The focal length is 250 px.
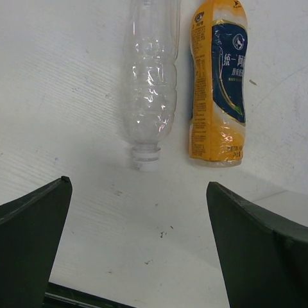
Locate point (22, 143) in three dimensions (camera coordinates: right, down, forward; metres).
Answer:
(-0.151, -0.011, 0.283)

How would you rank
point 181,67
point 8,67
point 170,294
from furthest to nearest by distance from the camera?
point 170,294 → point 181,67 → point 8,67

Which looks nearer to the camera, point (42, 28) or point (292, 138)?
point (42, 28)

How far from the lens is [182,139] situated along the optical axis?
1.073 ft

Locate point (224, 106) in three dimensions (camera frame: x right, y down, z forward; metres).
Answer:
(0.076, -0.051, 0.275)

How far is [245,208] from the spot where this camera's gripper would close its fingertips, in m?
0.067

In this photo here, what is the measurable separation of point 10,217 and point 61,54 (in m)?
0.246

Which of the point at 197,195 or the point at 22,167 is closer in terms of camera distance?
the point at 22,167

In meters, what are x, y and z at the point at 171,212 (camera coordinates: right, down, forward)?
(0.023, 0.078, 0.334)

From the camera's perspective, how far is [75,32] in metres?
0.284

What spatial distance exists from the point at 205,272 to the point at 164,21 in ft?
1.078

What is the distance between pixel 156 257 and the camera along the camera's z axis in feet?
1.104

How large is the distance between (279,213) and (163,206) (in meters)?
0.179

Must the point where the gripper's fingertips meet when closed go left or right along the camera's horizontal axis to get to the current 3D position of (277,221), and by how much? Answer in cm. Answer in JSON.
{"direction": "right", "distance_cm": 5.2}

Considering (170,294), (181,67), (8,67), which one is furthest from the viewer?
(170,294)

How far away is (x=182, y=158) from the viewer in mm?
330

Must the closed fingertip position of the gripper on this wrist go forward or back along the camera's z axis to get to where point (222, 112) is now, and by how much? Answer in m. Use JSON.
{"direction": "forward", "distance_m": 0.126}

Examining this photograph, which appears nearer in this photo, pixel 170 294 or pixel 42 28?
pixel 42 28

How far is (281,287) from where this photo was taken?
6.8 centimetres

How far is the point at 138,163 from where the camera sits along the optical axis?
0.278 m

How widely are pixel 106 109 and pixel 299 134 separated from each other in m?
0.276

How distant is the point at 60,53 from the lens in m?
0.283

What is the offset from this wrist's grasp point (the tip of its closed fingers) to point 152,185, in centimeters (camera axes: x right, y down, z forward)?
(0.8, 2.2, 17.6)

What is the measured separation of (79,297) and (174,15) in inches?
14.32

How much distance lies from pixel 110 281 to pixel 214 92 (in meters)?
0.269

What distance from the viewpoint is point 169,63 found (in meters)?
0.266

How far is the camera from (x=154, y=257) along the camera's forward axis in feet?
1.102
